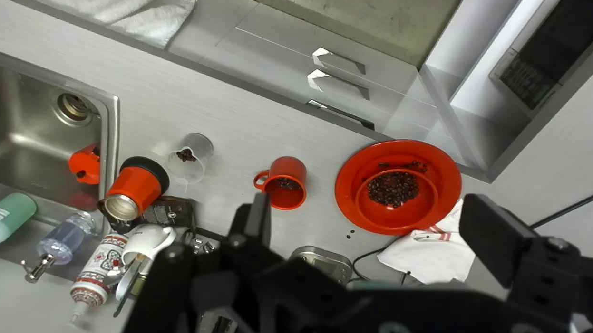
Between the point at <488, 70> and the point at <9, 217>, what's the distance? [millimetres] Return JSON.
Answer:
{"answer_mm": 1330}
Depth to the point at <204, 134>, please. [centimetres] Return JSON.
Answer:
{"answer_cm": 73.3}
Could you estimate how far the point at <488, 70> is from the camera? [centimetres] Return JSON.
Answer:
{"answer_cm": 104.2}
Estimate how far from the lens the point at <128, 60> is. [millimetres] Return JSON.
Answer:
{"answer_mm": 654}
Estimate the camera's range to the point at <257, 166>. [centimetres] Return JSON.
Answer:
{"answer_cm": 77.1}
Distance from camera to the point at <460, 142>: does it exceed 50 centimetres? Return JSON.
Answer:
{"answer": true}
